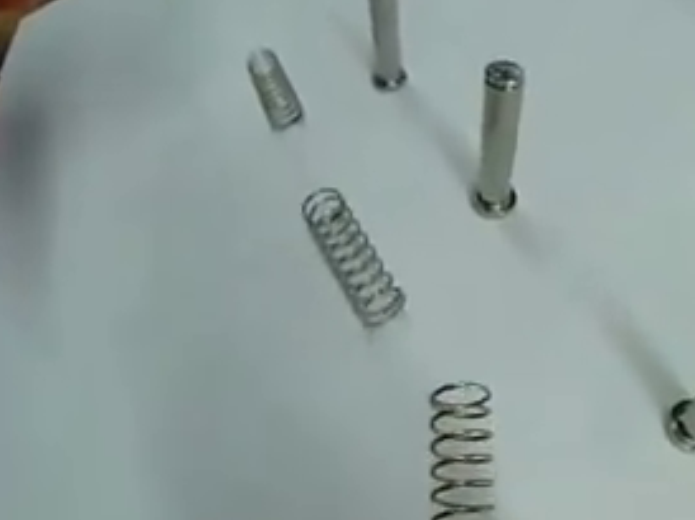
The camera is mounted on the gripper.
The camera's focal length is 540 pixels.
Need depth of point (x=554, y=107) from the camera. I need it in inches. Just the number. 9.7
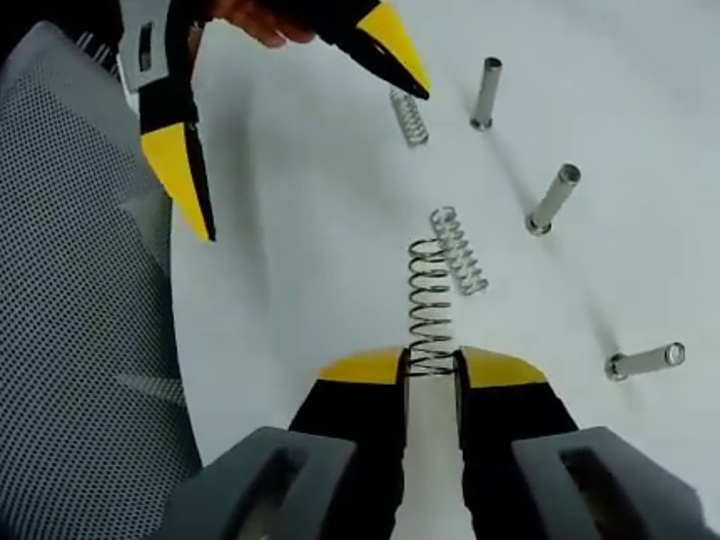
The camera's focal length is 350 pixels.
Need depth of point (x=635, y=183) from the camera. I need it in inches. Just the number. 8.4
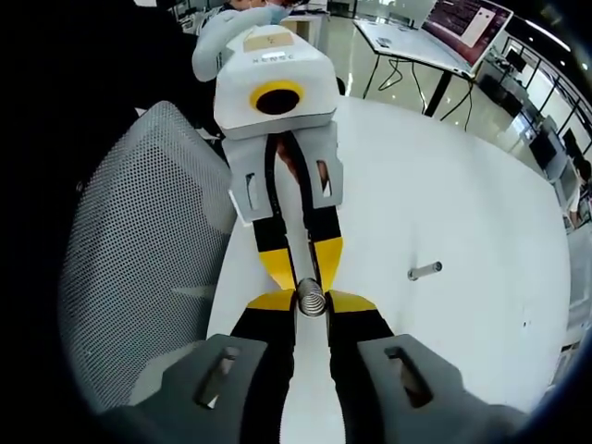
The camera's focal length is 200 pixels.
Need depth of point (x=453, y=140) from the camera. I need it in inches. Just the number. 13.7
